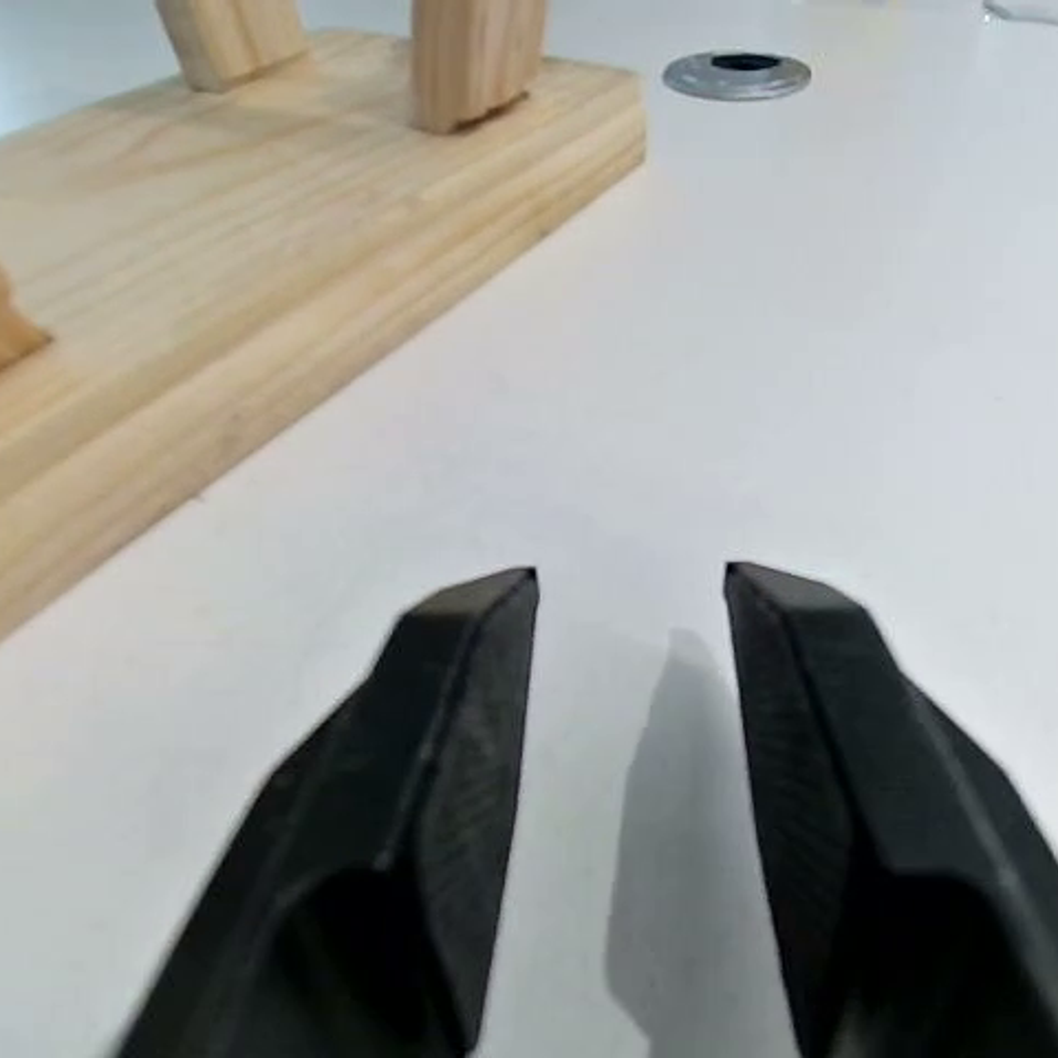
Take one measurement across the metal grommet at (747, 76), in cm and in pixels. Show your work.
True size ≈ 5.9 cm
Endpoints: (664, 72), (809, 80)
Size in pixels = sqrt((809 - 664)^2 + (80 - 72)^2) = 145 px
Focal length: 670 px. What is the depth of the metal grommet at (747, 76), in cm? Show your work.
Depth = focal length * true size / size in pixels = 670 * 5.9 / 145 = 27.3 cm
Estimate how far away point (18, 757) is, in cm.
9.8
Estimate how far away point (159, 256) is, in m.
0.142
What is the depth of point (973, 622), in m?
0.107
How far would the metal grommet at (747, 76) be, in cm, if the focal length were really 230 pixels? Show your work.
Depth = focal length * true size / size in pixels = 230 * 5.9 / 145 = 9.4 cm
